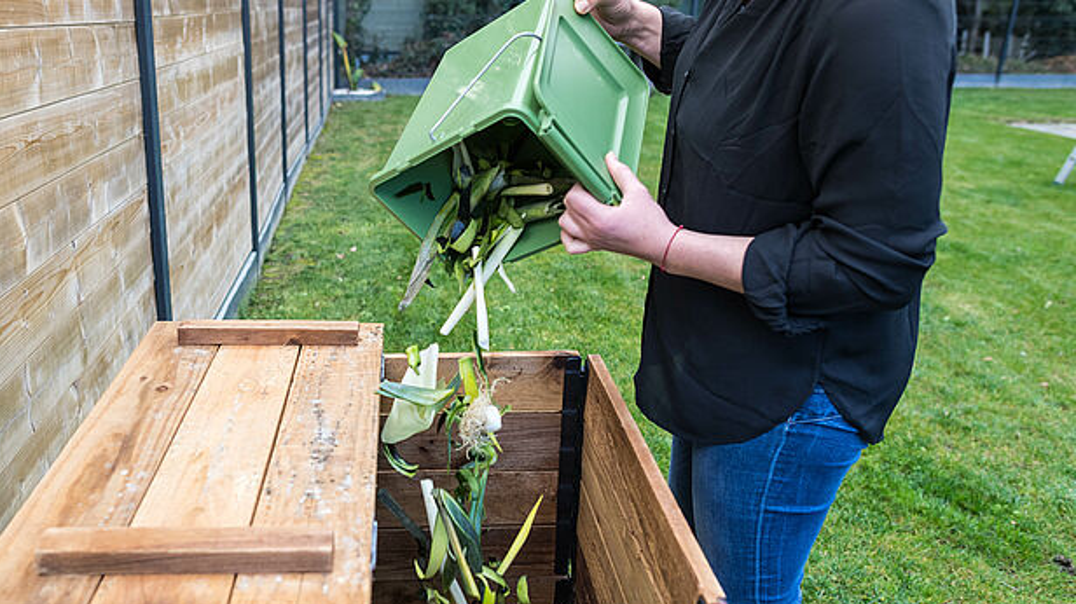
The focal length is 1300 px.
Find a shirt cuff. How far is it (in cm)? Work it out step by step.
Position in the image: (774, 281)
Edges: (765, 233), (785, 334)
Apparent size = √((785 − 765)² + (334 − 233)²) = 103 px
Physical size ≈ 12.9 cm
Depth = focal length × physical size ÷ apparent size = 1300 × 12.9 ÷ 103 = 162.8 cm
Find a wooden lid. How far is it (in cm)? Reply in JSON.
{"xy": [200, 503], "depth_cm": 158.2}
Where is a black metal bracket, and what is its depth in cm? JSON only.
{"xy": [568, 480], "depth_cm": 232.8}
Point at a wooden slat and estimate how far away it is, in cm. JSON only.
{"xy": [320, 496], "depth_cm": 160.1}
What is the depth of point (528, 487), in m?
2.341
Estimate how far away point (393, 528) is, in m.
2.363
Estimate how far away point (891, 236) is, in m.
1.533
